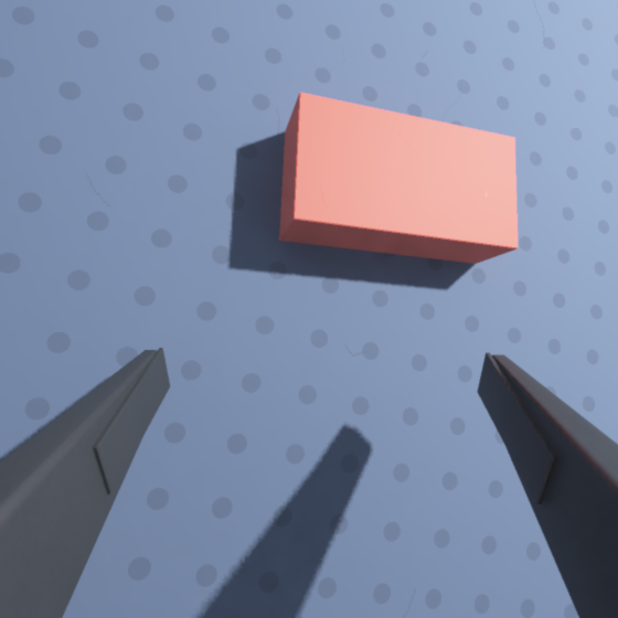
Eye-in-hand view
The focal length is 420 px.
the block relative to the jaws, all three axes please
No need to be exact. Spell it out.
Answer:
right: one inch; up: two inches; forward: two inches
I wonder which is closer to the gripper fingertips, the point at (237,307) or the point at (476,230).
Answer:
the point at (237,307)
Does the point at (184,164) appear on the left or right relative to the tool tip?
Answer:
left
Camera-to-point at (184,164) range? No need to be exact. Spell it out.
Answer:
six inches
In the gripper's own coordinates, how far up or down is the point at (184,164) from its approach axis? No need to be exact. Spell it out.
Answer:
up: two inches
